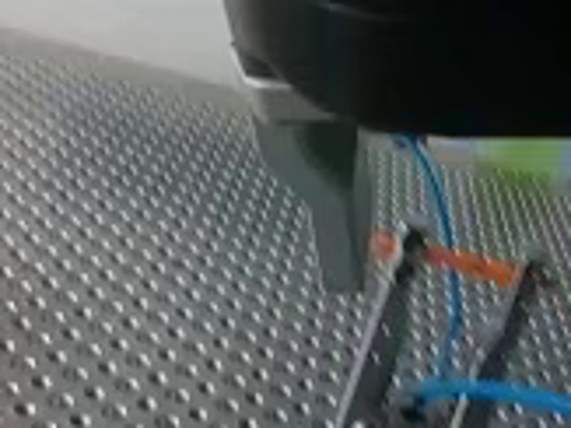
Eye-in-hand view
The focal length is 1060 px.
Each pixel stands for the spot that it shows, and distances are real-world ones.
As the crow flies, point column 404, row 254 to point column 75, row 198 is 41.2 cm.
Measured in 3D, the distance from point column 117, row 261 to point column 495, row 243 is 25.7 cm.
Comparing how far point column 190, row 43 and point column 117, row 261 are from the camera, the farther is point column 190, row 43.
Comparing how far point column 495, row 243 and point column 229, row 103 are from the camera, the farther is point column 229, row 103.
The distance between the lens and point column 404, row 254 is 20.9 cm.
